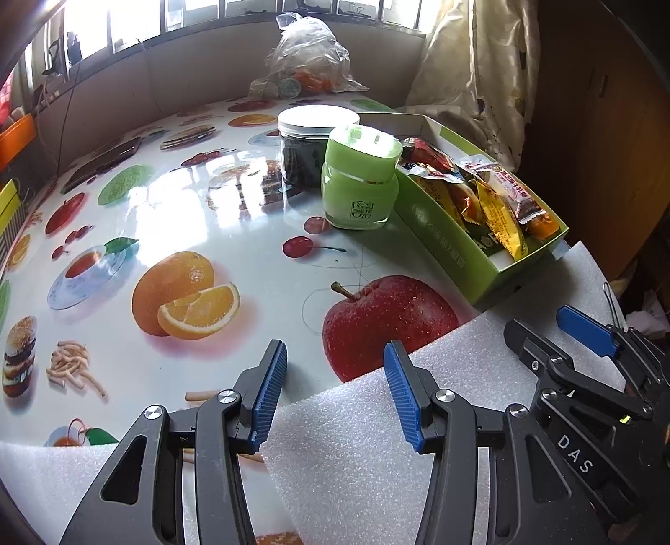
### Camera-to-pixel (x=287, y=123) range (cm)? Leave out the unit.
17.3

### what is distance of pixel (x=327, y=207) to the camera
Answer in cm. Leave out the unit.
17.5

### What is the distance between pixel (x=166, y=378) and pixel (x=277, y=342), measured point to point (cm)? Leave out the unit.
7.0

